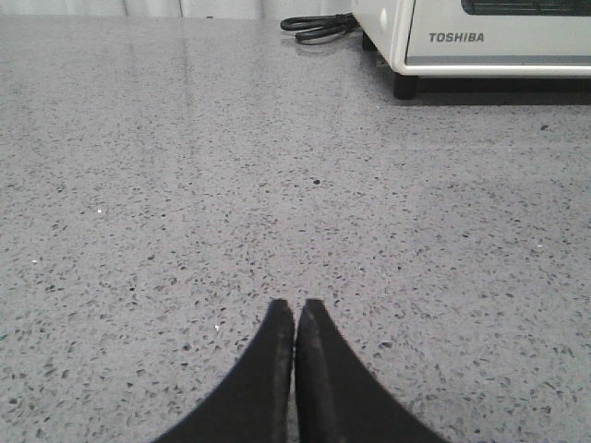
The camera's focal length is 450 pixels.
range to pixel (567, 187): 0.262m
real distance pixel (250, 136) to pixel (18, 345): 0.190m
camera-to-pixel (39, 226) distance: 0.225m
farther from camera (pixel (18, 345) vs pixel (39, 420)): pixel (18, 345)
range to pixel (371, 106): 0.359m
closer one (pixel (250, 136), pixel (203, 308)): pixel (203, 308)
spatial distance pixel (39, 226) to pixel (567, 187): 0.283m
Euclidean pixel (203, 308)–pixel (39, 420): 0.064m
